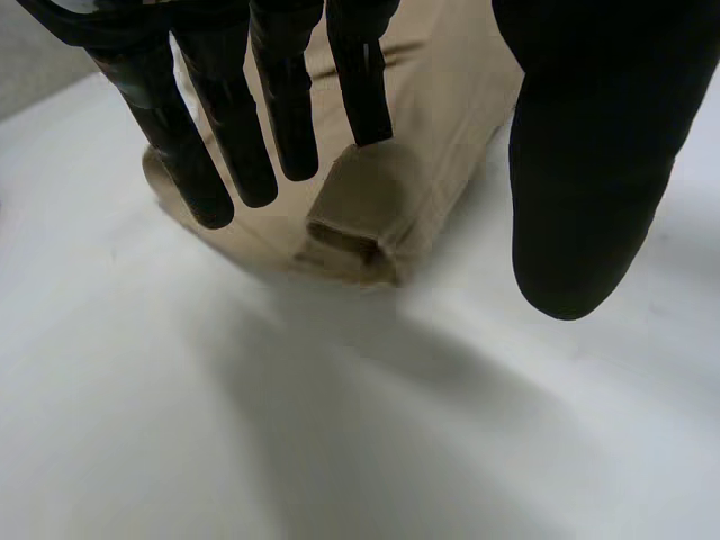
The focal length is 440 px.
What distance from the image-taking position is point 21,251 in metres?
0.307

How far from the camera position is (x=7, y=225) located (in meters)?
0.342

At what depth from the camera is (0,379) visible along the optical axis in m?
0.222

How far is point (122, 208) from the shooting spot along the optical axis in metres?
0.310

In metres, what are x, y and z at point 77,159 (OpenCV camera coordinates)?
(-0.262, -0.106, 0.404)

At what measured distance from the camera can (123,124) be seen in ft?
1.439

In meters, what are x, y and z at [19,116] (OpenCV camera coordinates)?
(-0.470, -0.217, 0.602)

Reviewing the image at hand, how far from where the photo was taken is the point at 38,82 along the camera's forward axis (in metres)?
0.619

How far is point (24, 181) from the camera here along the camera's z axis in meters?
0.400

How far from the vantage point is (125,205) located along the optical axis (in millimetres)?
312

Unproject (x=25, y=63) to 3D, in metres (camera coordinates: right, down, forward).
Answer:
(-0.461, -0.289, 0.602)

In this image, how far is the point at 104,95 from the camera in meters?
0.540
